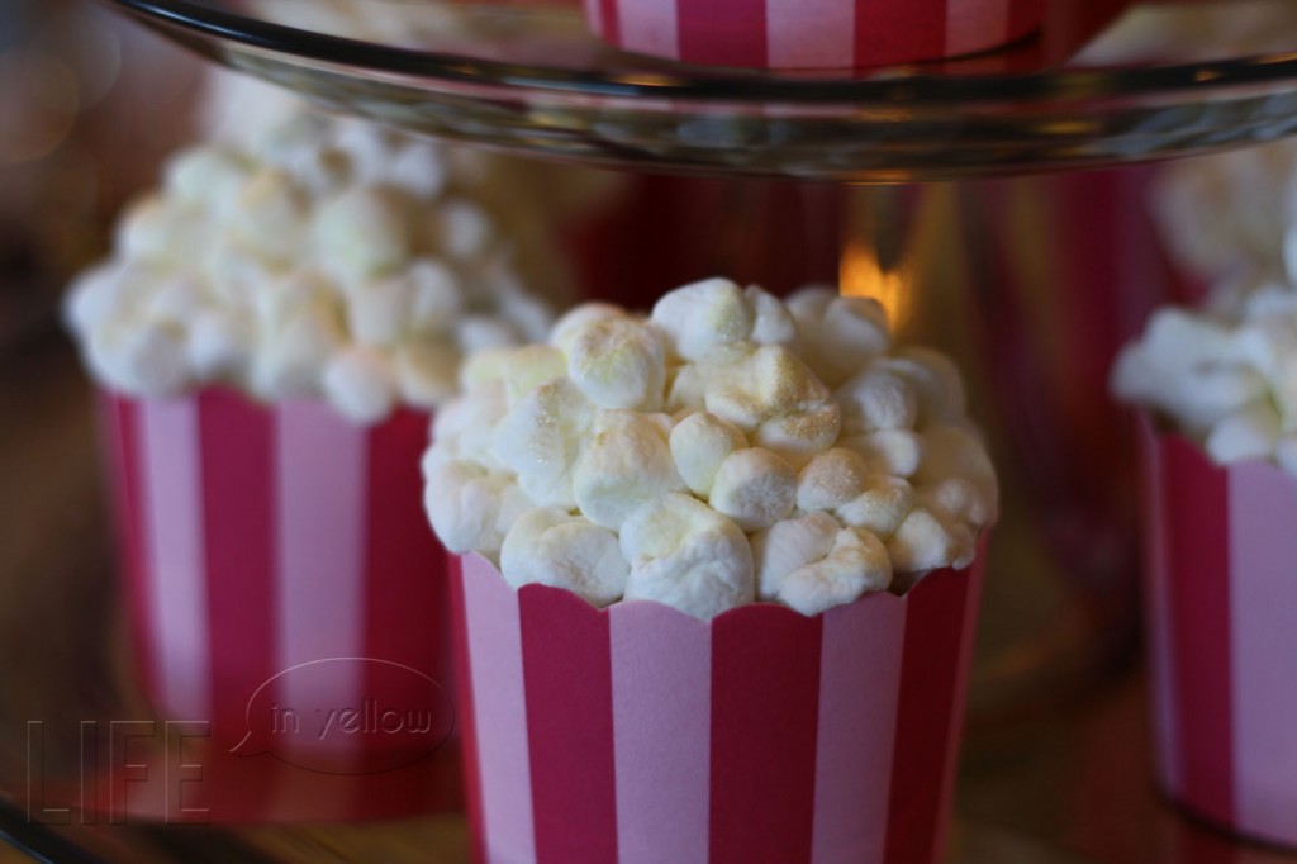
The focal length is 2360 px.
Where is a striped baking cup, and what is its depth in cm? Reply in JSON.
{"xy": [285, 603], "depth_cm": 32.6}
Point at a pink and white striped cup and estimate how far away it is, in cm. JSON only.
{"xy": [708, 726], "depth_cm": 25.4}
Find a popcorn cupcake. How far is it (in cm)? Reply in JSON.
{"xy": [295, 442], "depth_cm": 31.6}
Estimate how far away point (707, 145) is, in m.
0.244
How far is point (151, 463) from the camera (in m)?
0.327
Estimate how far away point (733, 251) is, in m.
0.378
